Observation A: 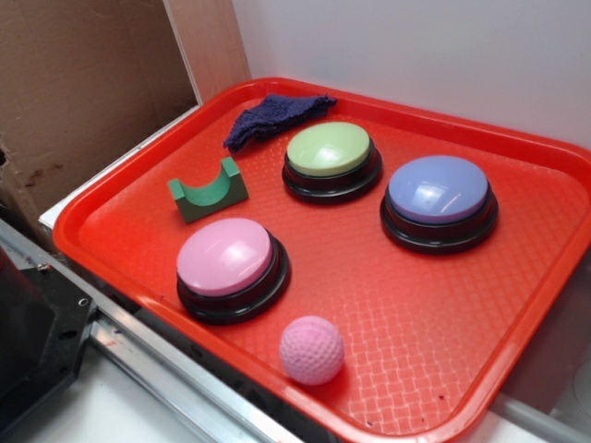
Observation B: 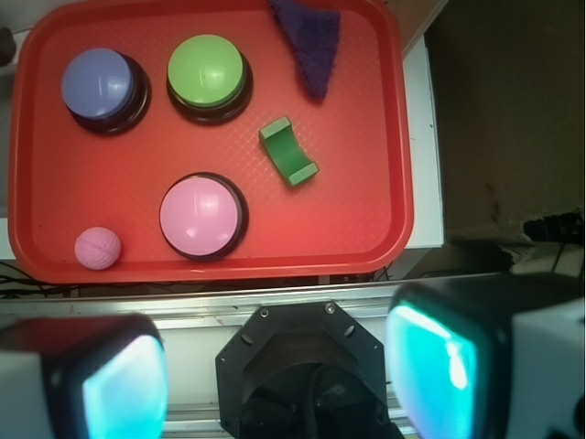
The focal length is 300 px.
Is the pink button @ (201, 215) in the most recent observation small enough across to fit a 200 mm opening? Yes.
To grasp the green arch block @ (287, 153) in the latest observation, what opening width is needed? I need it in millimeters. Roughly 31 mm.
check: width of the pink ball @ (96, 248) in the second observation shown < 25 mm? No.
